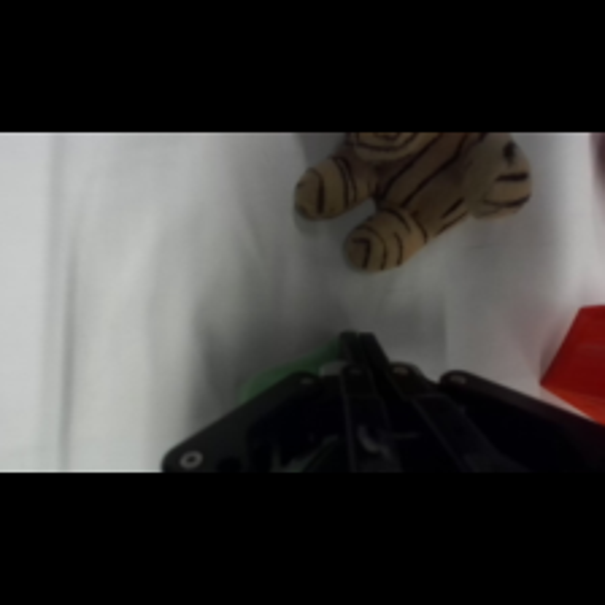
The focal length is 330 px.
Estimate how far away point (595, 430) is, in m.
0.090
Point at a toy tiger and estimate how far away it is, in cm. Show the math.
Location: (422, 185)
Edge pixels: (298, 202), (528, 202)
Apparent size = 528 - 298 = 230 px
Real size ≈ 9.9 cm
Distance = focal length * real size / apparent size = 330 * 9.9 / 230 = 14.2 cm
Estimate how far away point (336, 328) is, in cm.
18.5
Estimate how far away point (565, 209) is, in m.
0.199
